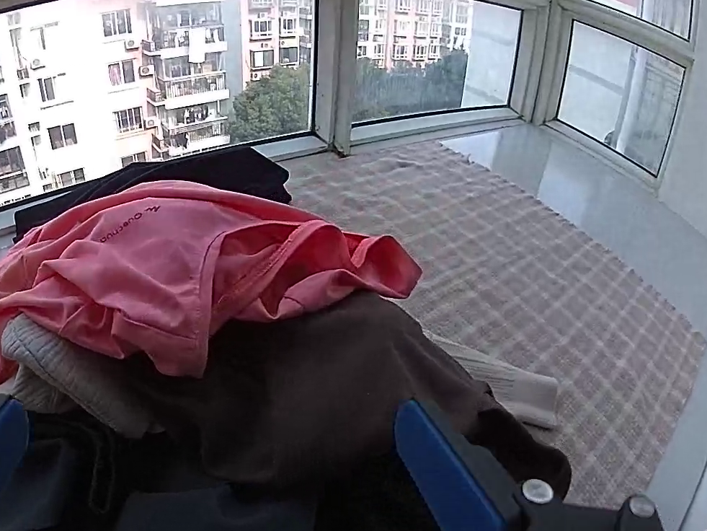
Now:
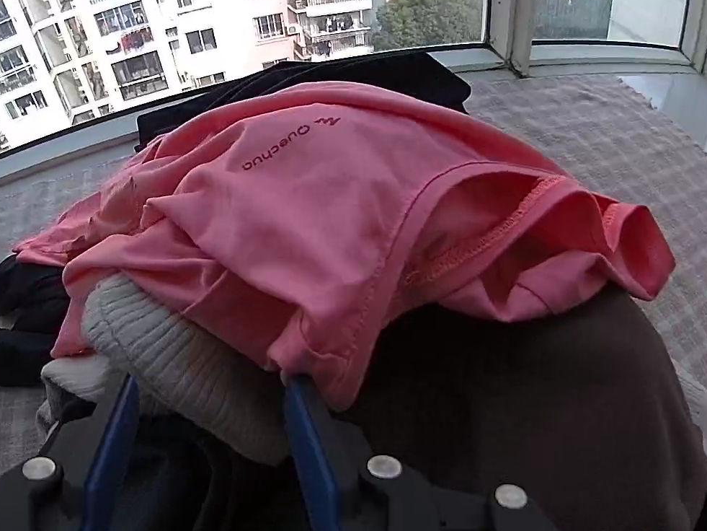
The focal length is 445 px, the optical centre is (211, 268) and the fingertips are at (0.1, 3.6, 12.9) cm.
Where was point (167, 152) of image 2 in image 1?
[46, 237]
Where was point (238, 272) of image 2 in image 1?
[108, 305]
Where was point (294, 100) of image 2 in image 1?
[132, 196]
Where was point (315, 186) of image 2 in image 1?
[147, 247]
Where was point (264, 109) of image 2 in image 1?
[113, 203]
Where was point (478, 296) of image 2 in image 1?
[259, 307]
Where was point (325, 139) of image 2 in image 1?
[152, 220]
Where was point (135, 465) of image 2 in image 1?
[43, 454]
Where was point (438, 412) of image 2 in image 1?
[244, 385]
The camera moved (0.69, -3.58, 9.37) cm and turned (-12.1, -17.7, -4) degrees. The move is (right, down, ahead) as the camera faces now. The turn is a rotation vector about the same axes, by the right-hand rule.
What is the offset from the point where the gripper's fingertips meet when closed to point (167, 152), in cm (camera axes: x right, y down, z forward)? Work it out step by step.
In image 1: (46, 237)
Lens distortion: too large to triangulate
Depth: about 24.3 cm
Right of the camera: about -2.5 cm
Down from the camera: about -6.5 cm
From the fingertips = (right, down, depth) - fingertips = (-2.5, -6.5, 24.3) - (0.1, 3.6, 12.9) = (-2.6, -10.1, 11.4) cm
Between the fingers? no
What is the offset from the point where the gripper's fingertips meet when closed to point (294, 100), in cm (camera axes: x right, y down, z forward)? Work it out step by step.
In image 1: (132, 196)
Lens distortion: too large to triangulate
Depth: about 18.0 cm
Right of the camera: about 3.6 cm
Down from the camera: about -7.2 cm
From the fingertips = (right, down, depth) - fingertips = (3.6, -7.2, 18.0) - (0.1, 3.6, 12.9) = (3.5, -10.8, 5.1) cm
Between the fingers? no
